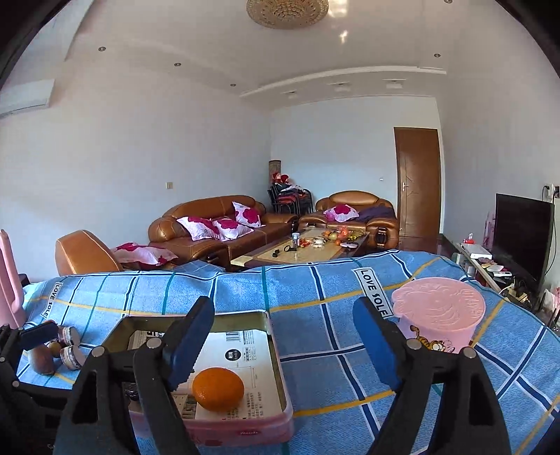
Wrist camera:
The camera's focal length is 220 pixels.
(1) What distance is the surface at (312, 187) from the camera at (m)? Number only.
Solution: 4.3
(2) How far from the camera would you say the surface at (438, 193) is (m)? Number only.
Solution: 3.3
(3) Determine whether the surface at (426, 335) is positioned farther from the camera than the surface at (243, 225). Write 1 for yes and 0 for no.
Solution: 0
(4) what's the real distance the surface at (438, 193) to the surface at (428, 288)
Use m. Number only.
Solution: 4.3
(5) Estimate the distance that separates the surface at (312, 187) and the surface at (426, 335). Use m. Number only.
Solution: 4.4
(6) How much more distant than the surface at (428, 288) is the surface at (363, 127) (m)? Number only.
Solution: 3.4
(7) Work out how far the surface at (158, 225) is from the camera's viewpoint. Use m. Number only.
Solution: 2.2
